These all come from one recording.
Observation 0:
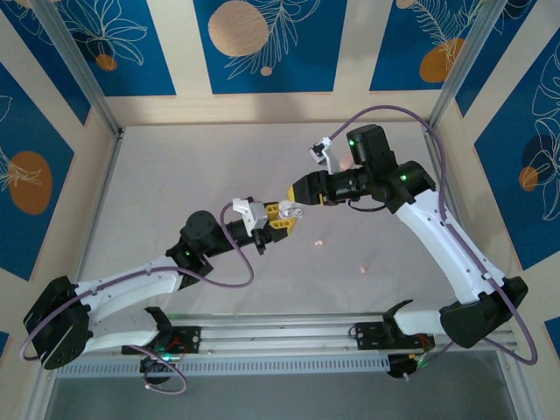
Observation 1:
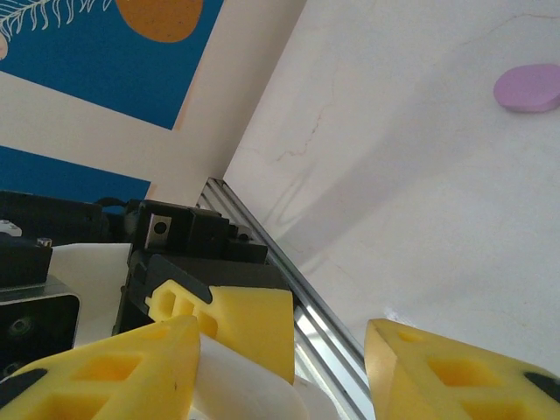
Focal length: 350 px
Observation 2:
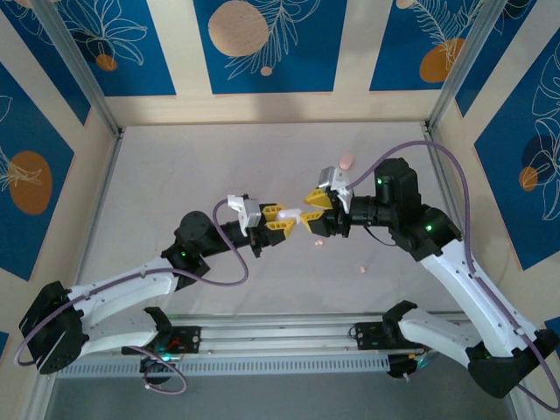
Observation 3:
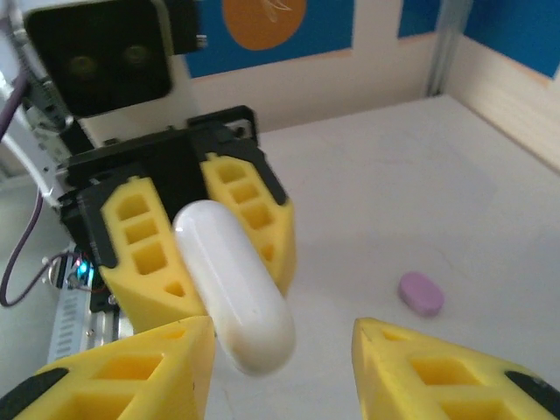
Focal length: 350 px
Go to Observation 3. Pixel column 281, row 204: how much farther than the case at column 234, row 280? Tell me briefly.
That's about 3.5 cm.
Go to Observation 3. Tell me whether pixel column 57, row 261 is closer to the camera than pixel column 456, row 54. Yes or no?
Yes.
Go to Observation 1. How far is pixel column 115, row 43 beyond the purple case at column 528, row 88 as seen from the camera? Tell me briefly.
The gap is 26.7 cm.
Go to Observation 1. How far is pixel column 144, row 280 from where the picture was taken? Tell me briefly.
Roughly 14.5 cm from the viewpoint.
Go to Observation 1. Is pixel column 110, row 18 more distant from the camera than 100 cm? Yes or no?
No.
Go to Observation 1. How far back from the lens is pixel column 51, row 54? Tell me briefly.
Roughly 55.6 cm.
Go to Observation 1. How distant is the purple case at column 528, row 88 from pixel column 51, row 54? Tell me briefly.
Close to 66.4 cm.
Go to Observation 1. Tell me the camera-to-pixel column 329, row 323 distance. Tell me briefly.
47.9 cm, roughly.
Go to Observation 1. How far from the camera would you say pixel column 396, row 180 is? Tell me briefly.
Approximately 44.0 cm.
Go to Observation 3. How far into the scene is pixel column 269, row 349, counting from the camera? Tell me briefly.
It's 9.3 cm away.
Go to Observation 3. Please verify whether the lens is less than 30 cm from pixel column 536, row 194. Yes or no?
No.
